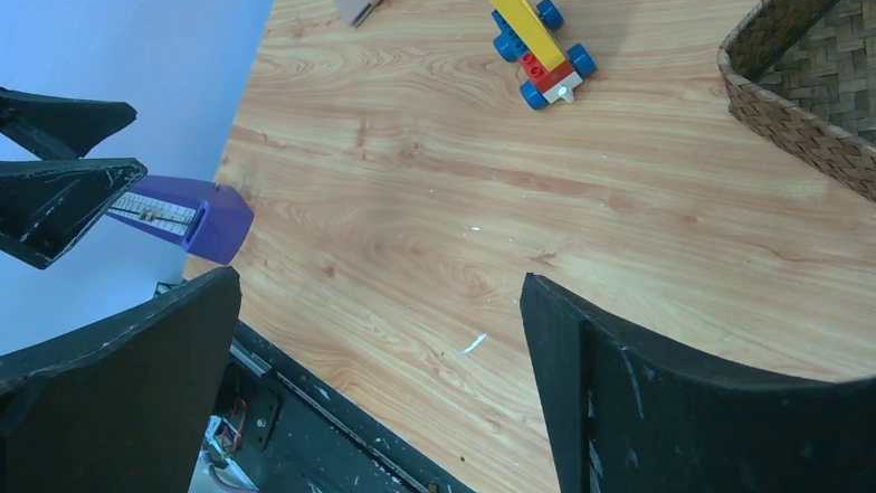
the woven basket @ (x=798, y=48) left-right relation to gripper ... right
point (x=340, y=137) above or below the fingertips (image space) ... above
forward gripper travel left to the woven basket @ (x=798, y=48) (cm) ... 21.3
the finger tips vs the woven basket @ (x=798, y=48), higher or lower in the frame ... lower
